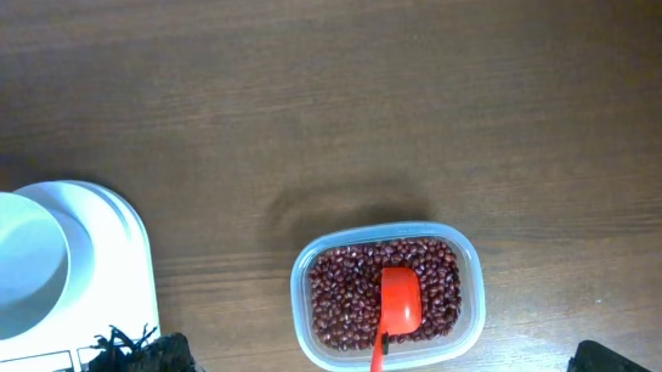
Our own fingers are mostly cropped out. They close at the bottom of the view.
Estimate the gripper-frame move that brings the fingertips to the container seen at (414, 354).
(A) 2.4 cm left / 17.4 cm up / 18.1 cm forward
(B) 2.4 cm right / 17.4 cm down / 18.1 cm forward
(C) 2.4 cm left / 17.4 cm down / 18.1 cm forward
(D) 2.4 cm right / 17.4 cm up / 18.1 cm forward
B
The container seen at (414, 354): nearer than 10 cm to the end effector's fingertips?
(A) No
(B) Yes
A
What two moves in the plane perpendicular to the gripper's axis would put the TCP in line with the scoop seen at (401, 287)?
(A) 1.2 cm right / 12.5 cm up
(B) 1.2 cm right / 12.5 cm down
B
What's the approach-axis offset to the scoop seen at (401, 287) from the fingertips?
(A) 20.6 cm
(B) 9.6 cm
A
